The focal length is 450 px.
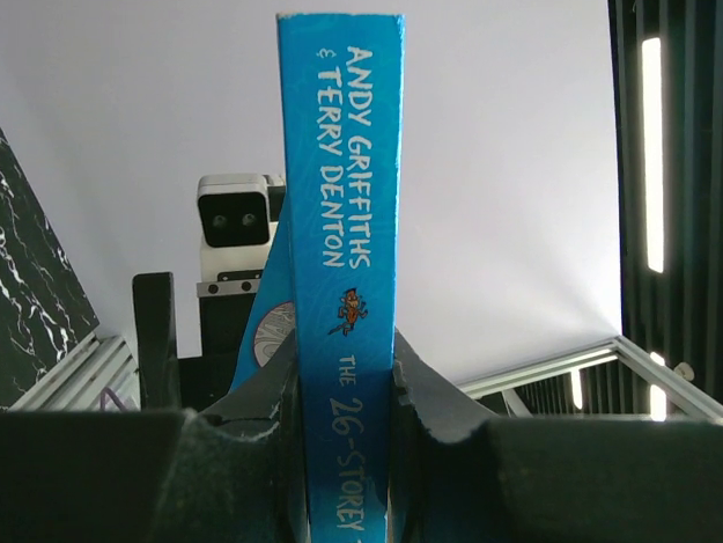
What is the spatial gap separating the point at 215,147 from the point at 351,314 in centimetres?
70.2

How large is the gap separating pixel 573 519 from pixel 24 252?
2.558ft

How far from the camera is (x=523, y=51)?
730mm

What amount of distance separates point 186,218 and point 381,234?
731mm

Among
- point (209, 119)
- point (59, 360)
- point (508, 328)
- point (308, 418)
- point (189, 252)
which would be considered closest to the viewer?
point (308, 418)

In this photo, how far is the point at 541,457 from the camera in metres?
0.032

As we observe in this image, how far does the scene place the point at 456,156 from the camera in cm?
77.3

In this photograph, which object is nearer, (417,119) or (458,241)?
(417,119)

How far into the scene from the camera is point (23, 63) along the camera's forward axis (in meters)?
0.656

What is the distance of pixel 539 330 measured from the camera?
90.9 centimetres

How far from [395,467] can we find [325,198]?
0.057 m

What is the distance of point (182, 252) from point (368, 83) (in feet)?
2.486

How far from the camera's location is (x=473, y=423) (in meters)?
0.073

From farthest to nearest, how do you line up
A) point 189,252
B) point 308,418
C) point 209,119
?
1. point 189,252
2. point 209,119
3. point 308,418

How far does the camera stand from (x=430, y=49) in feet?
2.347

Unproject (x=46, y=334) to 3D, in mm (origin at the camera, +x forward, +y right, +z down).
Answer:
(630, -445, 88)

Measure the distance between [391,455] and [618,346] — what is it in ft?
3.235

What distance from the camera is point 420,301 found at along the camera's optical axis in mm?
857

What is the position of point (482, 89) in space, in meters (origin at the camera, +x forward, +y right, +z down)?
(0.742, 0.200, -0.300)

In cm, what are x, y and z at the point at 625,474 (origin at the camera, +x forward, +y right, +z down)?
(3.1, 1.9, 1.4)

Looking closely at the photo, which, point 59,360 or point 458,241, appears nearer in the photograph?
point 59,360

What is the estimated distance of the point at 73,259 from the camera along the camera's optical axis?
0.744m

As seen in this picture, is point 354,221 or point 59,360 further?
point 59,360
